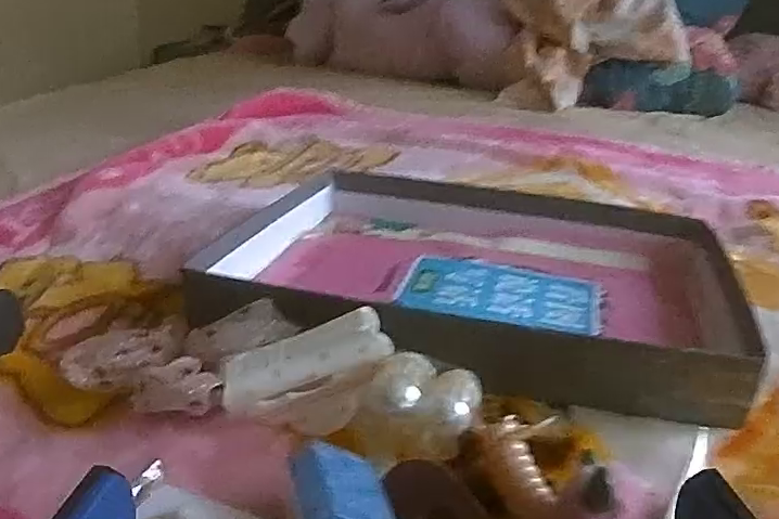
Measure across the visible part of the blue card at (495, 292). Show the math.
Actual size ≈ 12.6 cm
Edges: (404, 278), (601, 309)
Size in the image = √((601 - 404)² + (309 - 278)²) = 199 px
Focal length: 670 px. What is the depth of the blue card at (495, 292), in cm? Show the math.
Distance from the camera = focal length · actual size / size in the image = 670 · 12.6 / 199 = 42.4 cm
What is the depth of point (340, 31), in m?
1.623
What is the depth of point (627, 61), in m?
1.232
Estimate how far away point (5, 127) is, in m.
1.028
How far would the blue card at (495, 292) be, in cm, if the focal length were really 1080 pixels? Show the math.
Distance from the camera = focal length · actual size / size in the image = 1080 · 12.6 / 199 = 68.4 cm
